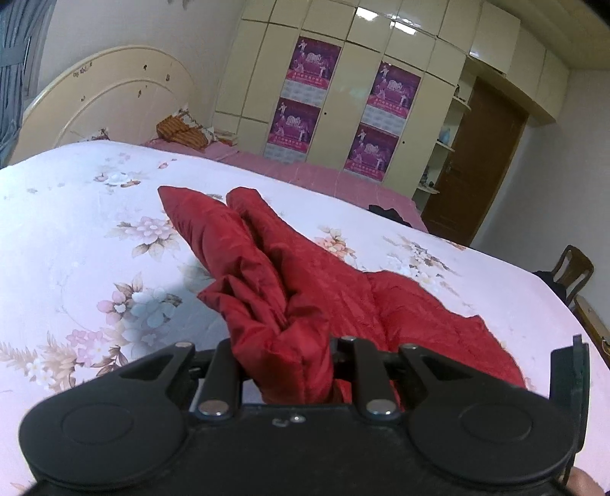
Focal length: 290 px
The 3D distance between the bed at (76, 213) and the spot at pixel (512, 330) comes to 84 centimetres.
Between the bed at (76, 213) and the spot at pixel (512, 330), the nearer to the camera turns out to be the bed at (76, 213).
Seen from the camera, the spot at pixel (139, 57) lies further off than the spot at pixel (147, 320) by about 77 centimetres.
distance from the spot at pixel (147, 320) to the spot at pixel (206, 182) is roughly 40 centimetres
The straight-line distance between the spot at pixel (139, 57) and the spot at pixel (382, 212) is 154 centimetres.
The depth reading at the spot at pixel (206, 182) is 59 centimetres.
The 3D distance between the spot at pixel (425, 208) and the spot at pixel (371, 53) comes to 178 centimetres.
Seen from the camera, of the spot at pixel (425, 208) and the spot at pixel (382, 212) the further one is the spot at pixel (425, 208).
